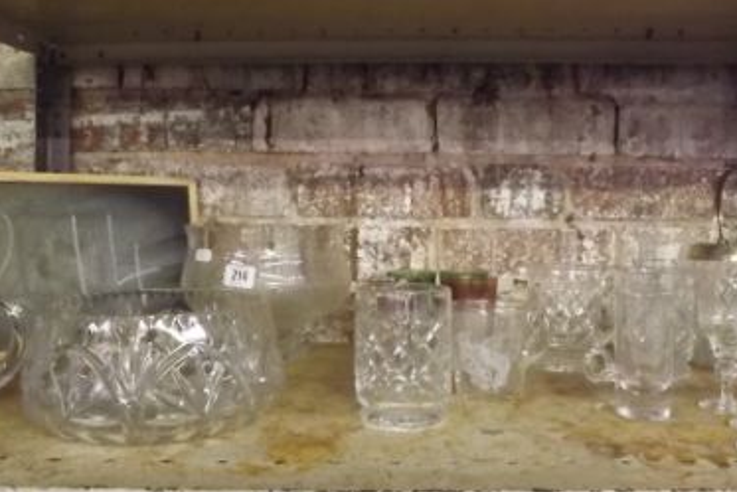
(1) What's the straight distance from pixel (390, 330) over to the glass tumbler at pixel (404, 354)?
Solution: 2 centimeters
(2) Estimate the distance that separates the glass mug with handle at pixel (647, 340) and the clear glassware at pixel (149, 364).
Solution: 41 centimeters
(3) What's the camera's distance to the clear glassware at pixel (149, 364)?
Solution: 84 centimeters
(4) What distance separates pixel (348, 62) from the camera?
Solution: 120 centimeters
(5) How far is pixel (253, 406) from pixel (348, 62)?
Solution: 47 centimeters
(6) Find the distance between the glass mug with handle at pixel (647, 340) and the camera.
Solution: 93 centimeters
(7) Estimate how far from the lens pixel (390, 330) is.
Solution: 91 centimeters
